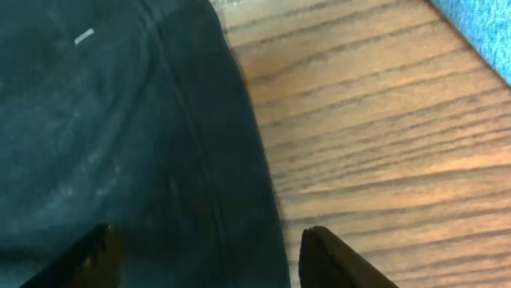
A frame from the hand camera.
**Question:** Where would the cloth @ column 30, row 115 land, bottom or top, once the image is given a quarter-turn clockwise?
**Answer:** Top.

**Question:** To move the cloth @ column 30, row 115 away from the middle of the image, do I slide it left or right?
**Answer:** Left.

